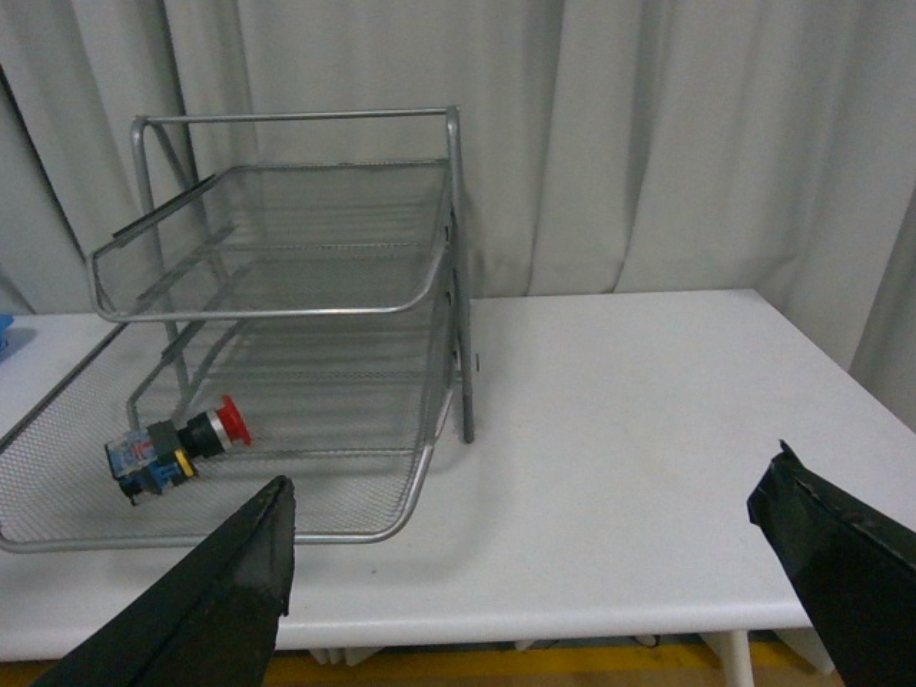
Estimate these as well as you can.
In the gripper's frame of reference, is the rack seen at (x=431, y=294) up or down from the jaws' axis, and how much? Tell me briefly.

It's 92 mm down in the gripper's frame.

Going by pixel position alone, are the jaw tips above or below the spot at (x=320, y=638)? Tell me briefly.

The jaw tips appear above the spot at (x=320, y=638) in the shot.

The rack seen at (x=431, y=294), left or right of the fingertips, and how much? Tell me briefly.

About 28 mm to the left, I think.

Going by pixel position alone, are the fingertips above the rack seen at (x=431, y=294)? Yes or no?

No.

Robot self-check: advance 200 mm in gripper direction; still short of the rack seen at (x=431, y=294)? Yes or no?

Yes.

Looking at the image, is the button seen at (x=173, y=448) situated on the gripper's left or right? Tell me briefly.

Left, I think.

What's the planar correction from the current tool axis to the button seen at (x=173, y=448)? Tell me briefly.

It's 181 mm to the left and 154 mm down.

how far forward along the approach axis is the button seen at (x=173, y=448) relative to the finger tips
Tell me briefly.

Estimated 191 mm.

